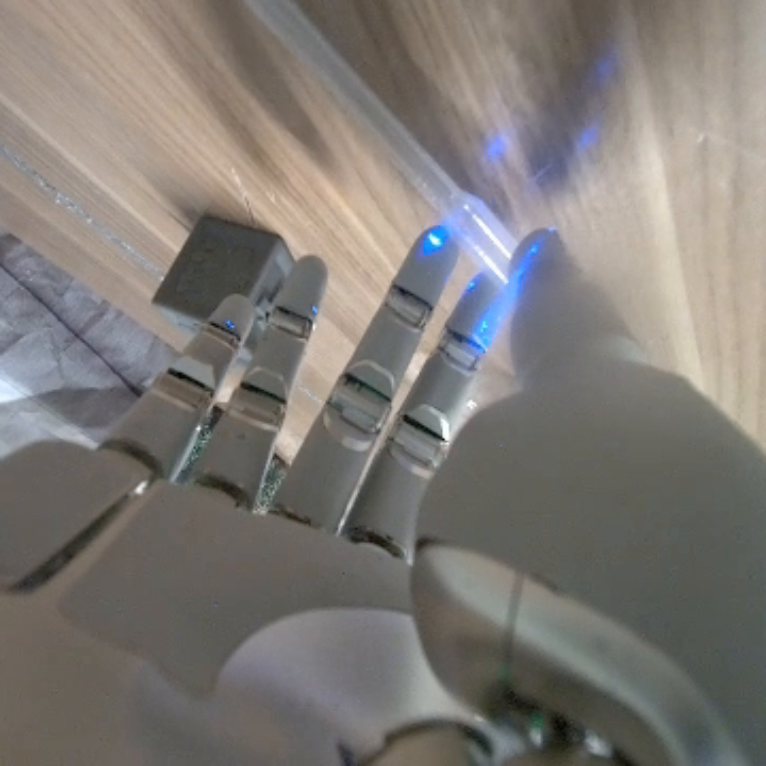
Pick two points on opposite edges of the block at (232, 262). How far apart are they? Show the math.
Real size ~ 5.3 cm
Edges: (198, 323), (252, 229)
Apparent size = sqrt((252 - 198)**2 + (323 - 229)**2) = 108 px
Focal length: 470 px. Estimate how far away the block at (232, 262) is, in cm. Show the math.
Distance from the camera = focal length * real size / apparent size = 470 * 5.3 / 108 = 23.1 cm
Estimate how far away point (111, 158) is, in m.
0.253
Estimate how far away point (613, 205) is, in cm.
13.0
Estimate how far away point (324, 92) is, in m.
0.144
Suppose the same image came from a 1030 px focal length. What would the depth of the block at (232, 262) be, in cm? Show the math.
Distance from the camera = focal length * real size / apparent size = 1030 * 5.3 / 108 = 50.5 cm
